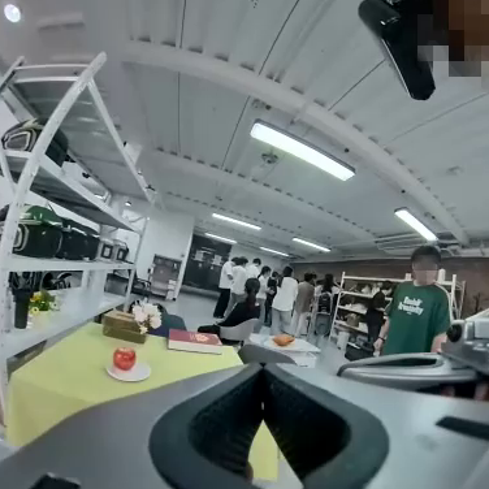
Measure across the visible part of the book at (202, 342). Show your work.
Actual size ≈ 26.4 cm
Edges: (168, 338), (221, 345)
Apparent size = √((221 − 168)² + (345 − 338)²) = 53 px
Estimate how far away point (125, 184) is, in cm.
174.1
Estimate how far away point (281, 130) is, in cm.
158.6
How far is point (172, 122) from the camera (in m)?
2.10
